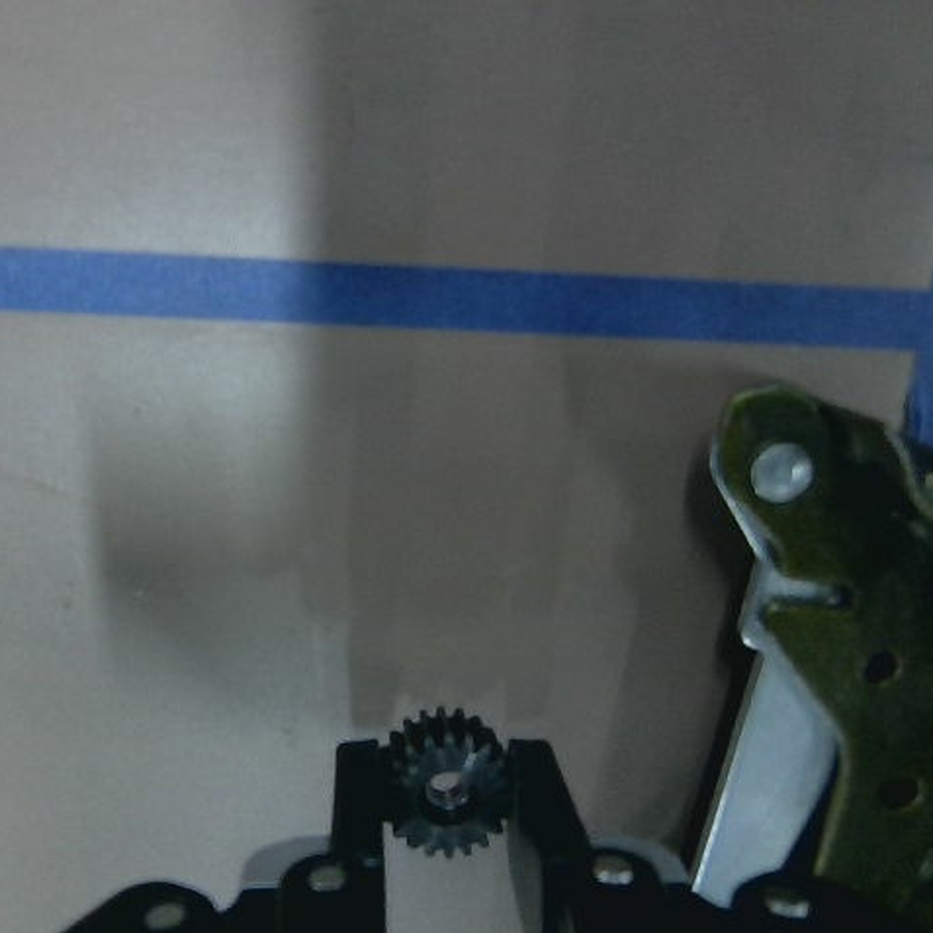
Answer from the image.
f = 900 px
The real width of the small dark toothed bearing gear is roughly 18mm.
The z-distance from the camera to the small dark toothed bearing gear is 147mm.
